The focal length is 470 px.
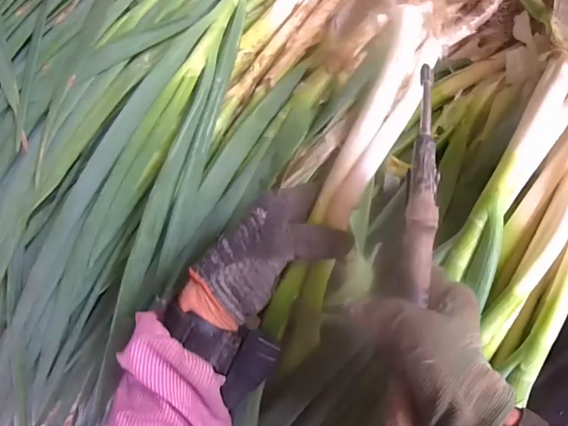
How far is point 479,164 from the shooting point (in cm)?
48.5

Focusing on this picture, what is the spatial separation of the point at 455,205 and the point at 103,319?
0.441 meters

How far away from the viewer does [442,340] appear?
0.242 m

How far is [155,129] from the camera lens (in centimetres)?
46.5

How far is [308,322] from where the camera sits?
408 mm

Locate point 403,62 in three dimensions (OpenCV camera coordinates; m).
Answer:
(0.098, -0.133, 0.380)

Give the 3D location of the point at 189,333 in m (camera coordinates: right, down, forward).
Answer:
(-0.074, 0.089, 0.341)

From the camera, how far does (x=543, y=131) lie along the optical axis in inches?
14.69

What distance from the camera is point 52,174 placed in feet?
1.454

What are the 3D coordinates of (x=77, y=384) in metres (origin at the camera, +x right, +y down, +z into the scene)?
(-0.277, 0.207, 0.530)

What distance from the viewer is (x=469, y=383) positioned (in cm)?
23.6

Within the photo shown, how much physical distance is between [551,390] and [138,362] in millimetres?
329

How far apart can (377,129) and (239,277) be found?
0.166 metres

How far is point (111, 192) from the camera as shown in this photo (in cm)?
46.5

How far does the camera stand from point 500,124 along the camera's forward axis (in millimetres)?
477
